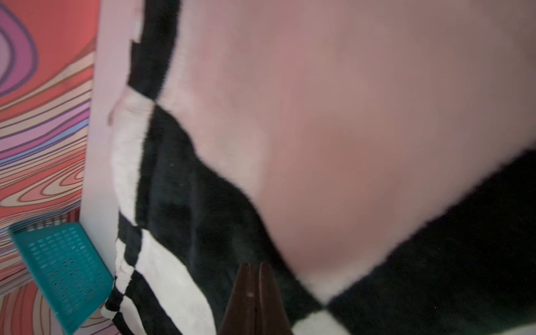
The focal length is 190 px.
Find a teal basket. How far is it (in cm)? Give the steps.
Position in the image: (73, 279)
Edges: (42, 225), (92, 312)
Apparent size = √((92 − 42)² + (312 − 225)²) = 100 px
Actual size ≈ 22.2 cm
Depth = focal length × actual size / apparent size = 190 × 22.2 / 100 = 42.2 cm
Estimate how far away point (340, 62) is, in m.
0.07
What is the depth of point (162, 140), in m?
0.14
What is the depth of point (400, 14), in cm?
6.3
